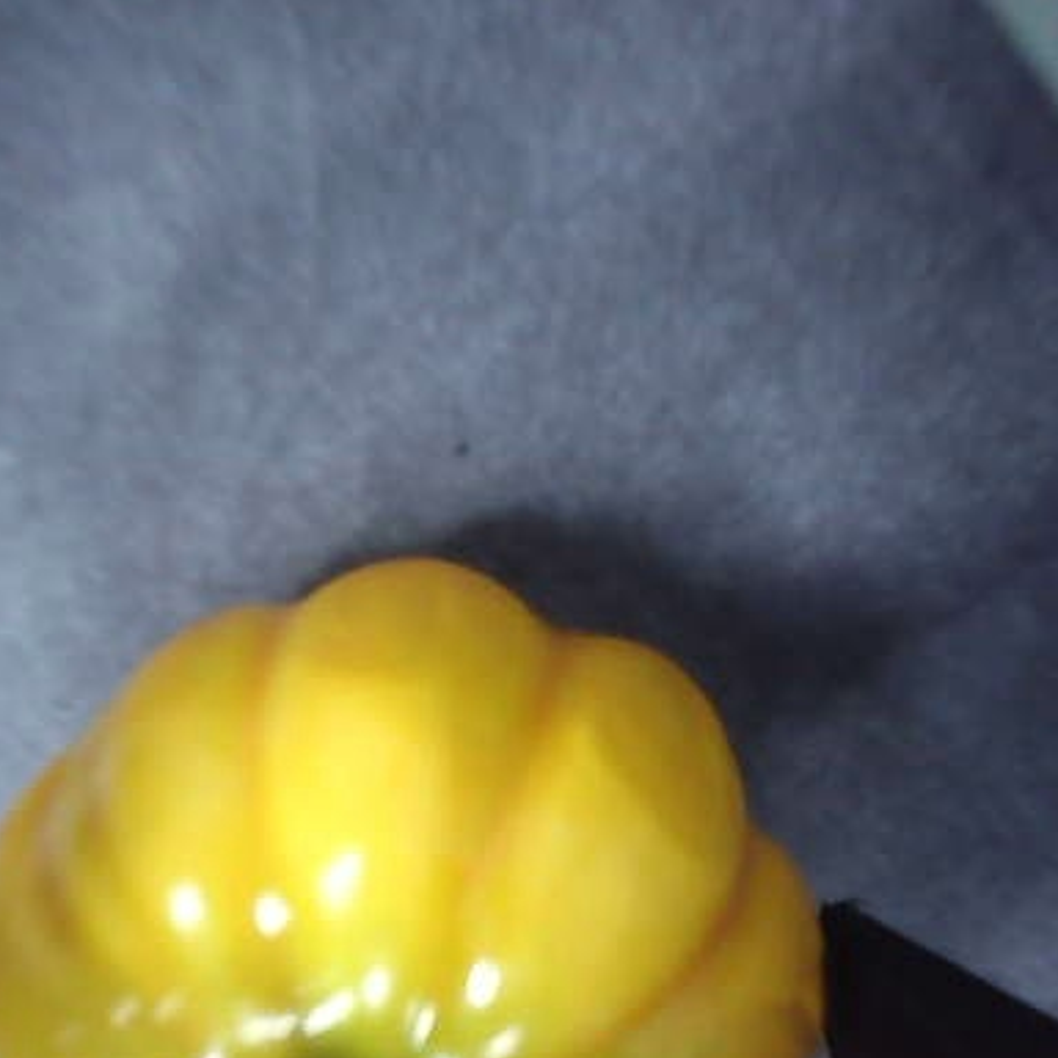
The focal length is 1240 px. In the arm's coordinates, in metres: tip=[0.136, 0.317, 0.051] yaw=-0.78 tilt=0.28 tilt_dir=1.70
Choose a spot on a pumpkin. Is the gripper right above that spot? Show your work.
Pumpkin: at (373, 907)
Spot straight below the gripper: (362, 950)
Error right in the image ≈ 0.006 m
Error up in the image ≈ 0.016 m
Image right, in the arm's axes = (cos(yaw), sin(yaw)) = (cos(-0.78), sin(-0.78)) = (0.711, -0.703)
Image up, in the arm's axes = (-sin(yaw), cos(yaw)) = (0.703, 0.711)
Move = error right · image right + error up · image up = 0.006 · (0.711, -0.703) + 0.016 · (0.703, 0.711) = (0.016, 0.007) m
Target = tip + move = (0.136, 0.317) + (0.016, 0.007) = (0.152, 0.324) m
Distance to move = √(0.016² + 0.007²) = 0.017 m
Lined up (within 0.02 m)? 0.017 < 0.02, so yes
